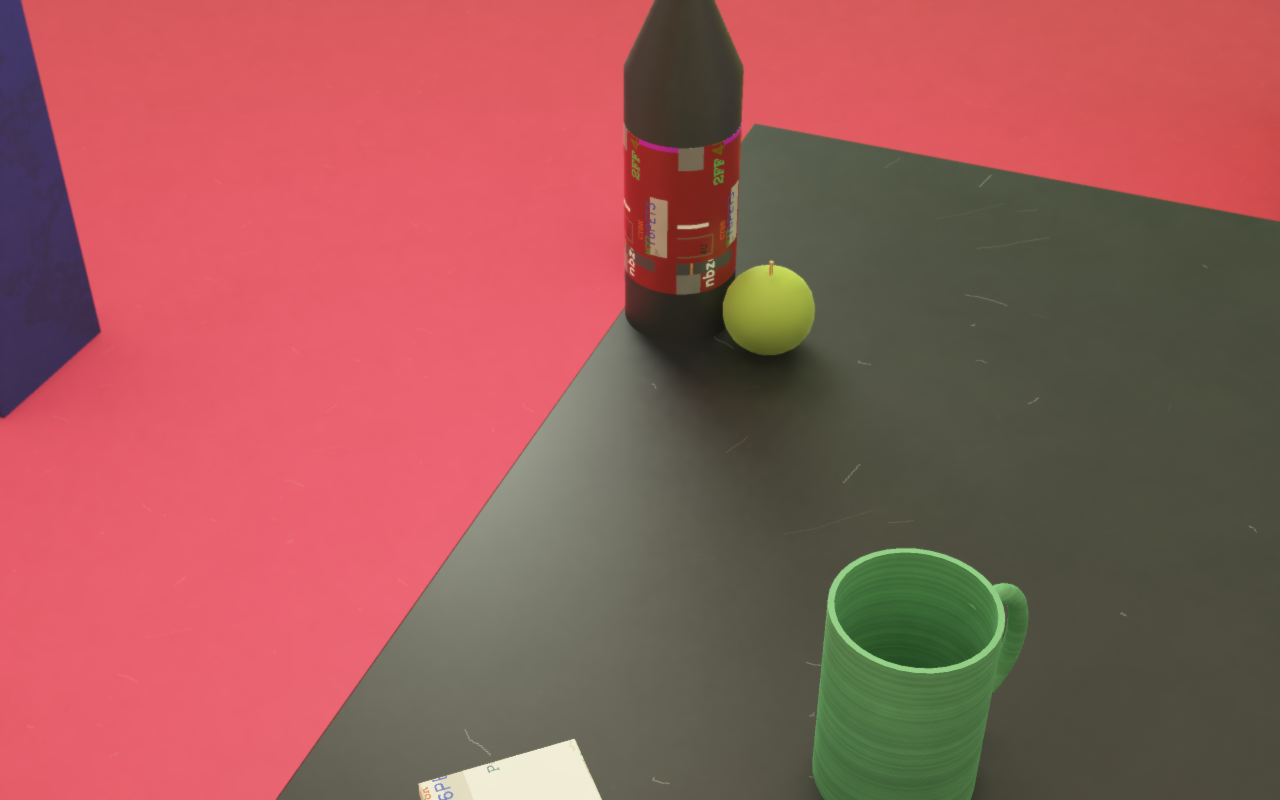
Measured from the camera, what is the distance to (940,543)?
3.222 ft

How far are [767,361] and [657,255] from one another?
0.10 metres

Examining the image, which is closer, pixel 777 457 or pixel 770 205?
pixel 777 457

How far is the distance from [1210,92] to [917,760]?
267.8cm

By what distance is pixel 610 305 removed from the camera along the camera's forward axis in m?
2.61

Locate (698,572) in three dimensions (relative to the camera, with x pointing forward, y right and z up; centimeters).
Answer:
(96.3, 3.4, -9.9)

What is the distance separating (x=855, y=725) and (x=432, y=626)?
261 mm

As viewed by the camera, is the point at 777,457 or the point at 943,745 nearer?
the point at 943,745

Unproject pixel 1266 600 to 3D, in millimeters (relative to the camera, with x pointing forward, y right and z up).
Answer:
(945, 353, -113)

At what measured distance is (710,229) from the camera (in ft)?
3.58

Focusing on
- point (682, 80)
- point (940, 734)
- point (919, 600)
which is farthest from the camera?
point (682, 80)

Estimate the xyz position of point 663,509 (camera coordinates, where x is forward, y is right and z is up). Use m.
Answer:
(1.006, 0.014, -0.066)

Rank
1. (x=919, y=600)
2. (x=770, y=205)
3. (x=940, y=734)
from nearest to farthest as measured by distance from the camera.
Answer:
1. (x=940, y=734)
2. (x=919, y=600)
3. (x=770, y=205)

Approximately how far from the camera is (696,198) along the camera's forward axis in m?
1.07

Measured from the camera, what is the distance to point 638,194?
108.3 centimetres

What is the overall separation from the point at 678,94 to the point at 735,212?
0.357 ft

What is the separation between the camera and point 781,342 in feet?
3.62

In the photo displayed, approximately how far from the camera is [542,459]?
1.04 m

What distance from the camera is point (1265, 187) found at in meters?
2.90

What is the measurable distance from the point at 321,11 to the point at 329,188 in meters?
0.72

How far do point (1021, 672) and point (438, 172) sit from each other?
2.18 meters

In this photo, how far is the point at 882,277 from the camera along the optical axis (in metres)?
1.20

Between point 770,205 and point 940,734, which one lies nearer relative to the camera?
point 940,734
